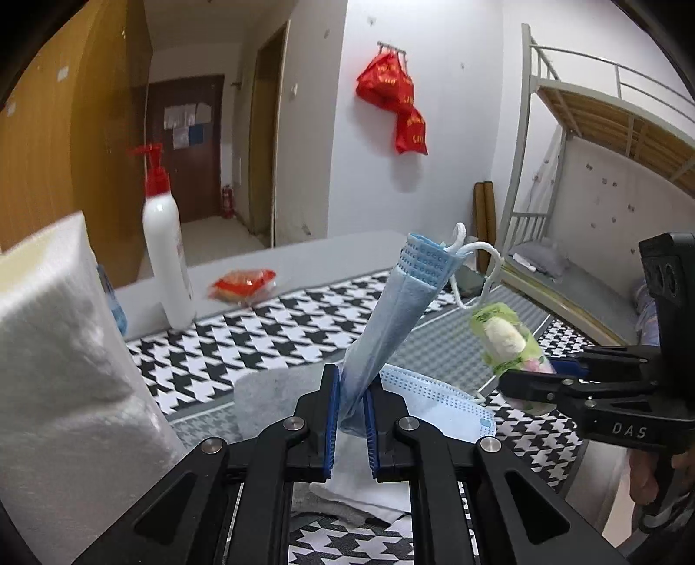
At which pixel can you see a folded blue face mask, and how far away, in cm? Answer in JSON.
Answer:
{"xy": [393, 314], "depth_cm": 8.6}

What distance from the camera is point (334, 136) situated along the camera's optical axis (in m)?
1.10

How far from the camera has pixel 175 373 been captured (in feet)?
0.68

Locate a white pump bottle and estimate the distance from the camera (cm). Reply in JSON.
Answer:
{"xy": [167, 243], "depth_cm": 20.8}

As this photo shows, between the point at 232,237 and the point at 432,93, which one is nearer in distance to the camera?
the point at 432,93

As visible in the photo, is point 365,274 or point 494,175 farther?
point 494,175

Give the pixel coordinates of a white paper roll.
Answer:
(57, 357)

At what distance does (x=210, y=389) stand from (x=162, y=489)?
0.17m

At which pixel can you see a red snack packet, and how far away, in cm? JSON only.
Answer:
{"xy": [243, 282], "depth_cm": 31.0}

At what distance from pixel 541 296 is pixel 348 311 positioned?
1194 mm

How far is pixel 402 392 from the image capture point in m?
0.13

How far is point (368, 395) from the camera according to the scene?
96 millimetres

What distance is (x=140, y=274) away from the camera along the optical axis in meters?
1.82

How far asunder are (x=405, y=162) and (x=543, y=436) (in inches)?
61.38

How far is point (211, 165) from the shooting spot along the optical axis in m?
2.85

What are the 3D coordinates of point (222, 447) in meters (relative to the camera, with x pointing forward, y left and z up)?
(0.065, 0.038, -0.043)

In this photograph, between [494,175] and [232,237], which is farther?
[232,237]

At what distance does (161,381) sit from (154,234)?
136 mm

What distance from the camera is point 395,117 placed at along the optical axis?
1.19 meters

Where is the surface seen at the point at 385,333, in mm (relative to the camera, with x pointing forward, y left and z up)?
(89, -12, -10)

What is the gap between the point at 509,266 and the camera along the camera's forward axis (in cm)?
125.5
